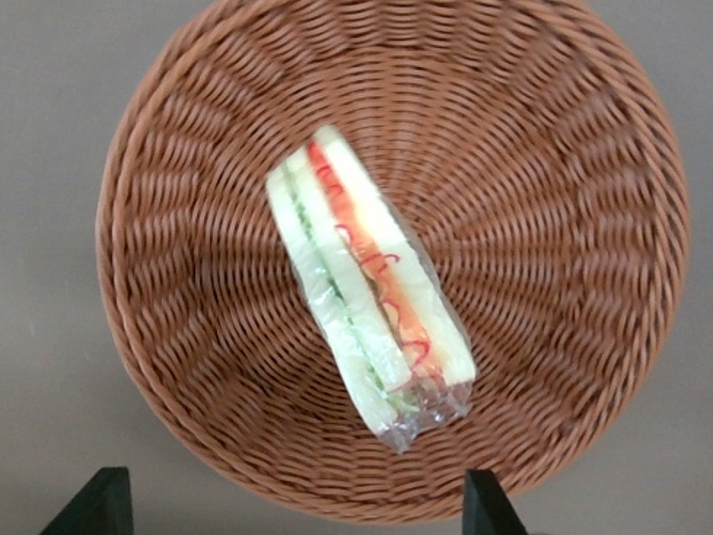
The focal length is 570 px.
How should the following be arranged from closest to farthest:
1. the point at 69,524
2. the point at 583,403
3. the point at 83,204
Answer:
the point at 69,524
the point at 583,403
the point at 83,204

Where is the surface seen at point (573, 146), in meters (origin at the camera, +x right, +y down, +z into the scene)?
(0.114, -0.063, 0.303)

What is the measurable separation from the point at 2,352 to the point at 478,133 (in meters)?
0.312

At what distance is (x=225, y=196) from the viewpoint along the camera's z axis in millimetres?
311

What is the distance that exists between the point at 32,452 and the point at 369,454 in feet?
0.720

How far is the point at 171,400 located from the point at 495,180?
8.21 inches

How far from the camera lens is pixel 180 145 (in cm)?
28.6

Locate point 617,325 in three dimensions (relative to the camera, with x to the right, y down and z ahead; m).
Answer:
(0.138, 0.031, 0.301)

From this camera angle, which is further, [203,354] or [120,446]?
[120,446]

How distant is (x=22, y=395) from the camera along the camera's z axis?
1.138 feet

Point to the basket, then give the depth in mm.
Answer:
[559, 130], 304 mm

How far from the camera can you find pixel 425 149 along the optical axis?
0.308 m

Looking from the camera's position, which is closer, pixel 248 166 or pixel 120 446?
pixel 248 166

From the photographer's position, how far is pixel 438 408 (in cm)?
21.3

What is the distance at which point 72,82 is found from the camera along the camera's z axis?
0.311 m

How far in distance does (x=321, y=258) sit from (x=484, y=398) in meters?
0.151

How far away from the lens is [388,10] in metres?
0.276

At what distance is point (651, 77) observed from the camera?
31.8cm
